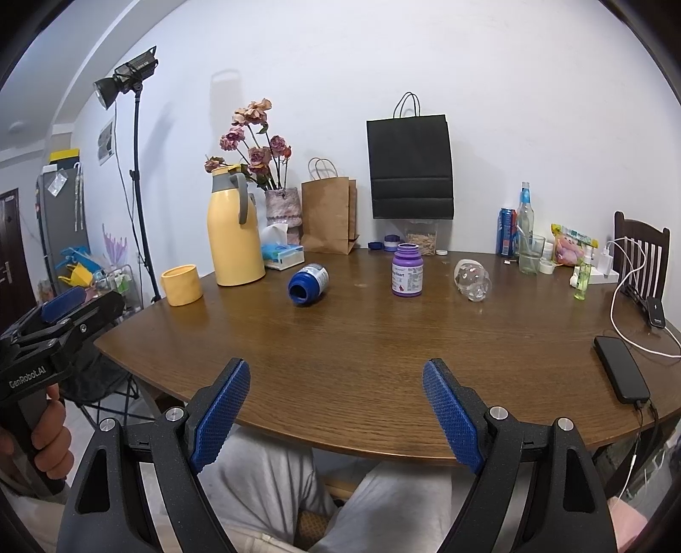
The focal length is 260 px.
Input: What's the camera's distance to the point at <326, 112>, in mm?
Output: 802 millimetres
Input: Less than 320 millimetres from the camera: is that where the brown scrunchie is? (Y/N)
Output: not found
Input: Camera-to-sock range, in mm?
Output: sock not visible
